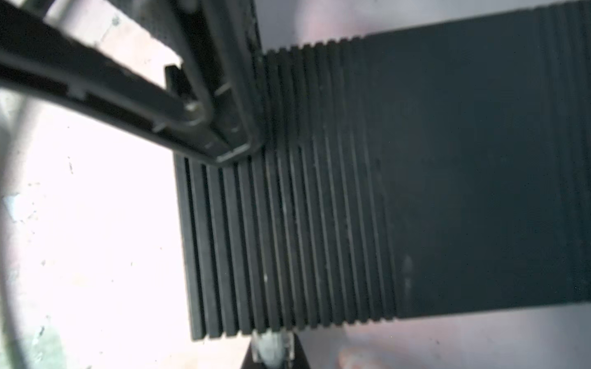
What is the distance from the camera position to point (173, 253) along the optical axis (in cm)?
9.6

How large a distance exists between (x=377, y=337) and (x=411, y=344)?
0.011 m

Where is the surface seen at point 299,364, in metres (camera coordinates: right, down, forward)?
(0.001, 0.047, 0.078)

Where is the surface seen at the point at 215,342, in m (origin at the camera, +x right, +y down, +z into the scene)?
(-0.029, 0.053, 0.097)

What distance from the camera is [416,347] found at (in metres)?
0.098

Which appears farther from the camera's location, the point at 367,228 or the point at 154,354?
the point at 154,354

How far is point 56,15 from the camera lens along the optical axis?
0.094m

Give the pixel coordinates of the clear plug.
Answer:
[272,343]

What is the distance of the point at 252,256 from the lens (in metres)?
0.072

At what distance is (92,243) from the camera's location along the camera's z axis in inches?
3.78

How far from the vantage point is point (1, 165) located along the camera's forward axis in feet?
0.311

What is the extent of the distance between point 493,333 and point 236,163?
99mm

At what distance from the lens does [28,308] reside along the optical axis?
0.096m

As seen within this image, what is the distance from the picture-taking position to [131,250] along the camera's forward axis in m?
0.096

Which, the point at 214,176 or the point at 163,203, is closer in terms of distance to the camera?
the point at 214,176

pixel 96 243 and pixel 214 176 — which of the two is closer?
pixel 214 176

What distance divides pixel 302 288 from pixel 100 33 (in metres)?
0.107

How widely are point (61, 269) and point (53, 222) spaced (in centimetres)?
1.7
